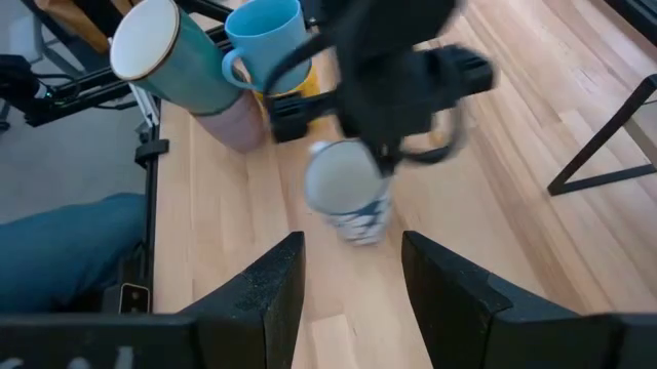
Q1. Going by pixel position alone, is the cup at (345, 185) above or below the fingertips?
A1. above

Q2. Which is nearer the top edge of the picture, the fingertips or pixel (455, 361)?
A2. the fingertips

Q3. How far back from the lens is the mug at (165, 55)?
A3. 313 millimetres

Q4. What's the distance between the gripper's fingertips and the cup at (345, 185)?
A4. 214 millimetres

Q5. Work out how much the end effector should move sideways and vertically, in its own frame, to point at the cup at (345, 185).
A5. right 10 millimetres, down 56 millimetres

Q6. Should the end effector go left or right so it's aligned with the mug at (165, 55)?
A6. left

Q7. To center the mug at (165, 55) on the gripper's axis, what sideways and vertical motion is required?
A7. left 161 millimetres, up 62 millimetres

